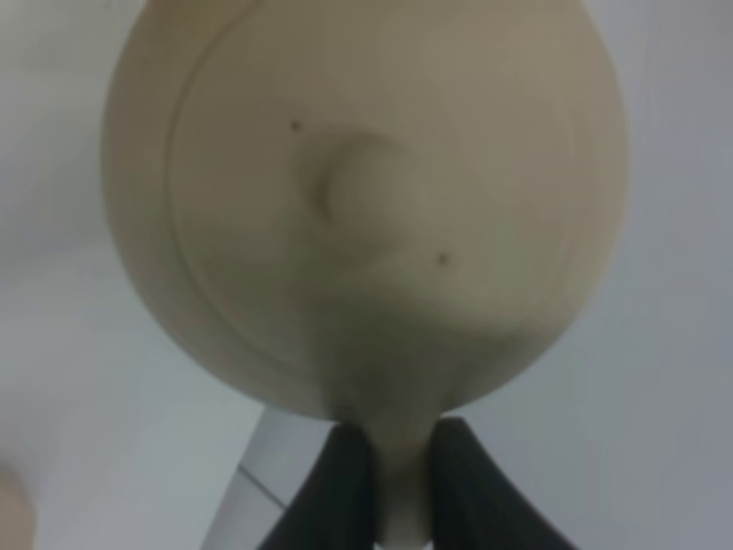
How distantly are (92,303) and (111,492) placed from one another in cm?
11.2

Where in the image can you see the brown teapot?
(367, 206)

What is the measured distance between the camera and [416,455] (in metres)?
0.108

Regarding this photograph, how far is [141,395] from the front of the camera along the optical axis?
0.871 feet

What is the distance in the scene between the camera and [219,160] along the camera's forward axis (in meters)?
0.131

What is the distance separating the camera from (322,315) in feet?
0.445

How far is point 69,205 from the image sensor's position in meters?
0.183

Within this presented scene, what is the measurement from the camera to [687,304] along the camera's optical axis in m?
0.350

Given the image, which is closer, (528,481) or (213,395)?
(213,395)

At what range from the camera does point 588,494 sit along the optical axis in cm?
38.2

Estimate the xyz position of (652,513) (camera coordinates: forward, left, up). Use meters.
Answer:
(0.371, -0.149, -0.125)

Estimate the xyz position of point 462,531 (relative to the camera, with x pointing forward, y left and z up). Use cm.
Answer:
(8.7, -1.2, -3.2)

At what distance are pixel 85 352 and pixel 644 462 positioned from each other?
28.5 centimetres

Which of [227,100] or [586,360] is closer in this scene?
[227,100]

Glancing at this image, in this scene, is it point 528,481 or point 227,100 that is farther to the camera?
point 528,481

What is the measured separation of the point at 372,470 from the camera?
10.3 centimetres

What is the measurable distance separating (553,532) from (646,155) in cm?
30.0

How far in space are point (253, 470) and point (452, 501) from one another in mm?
343
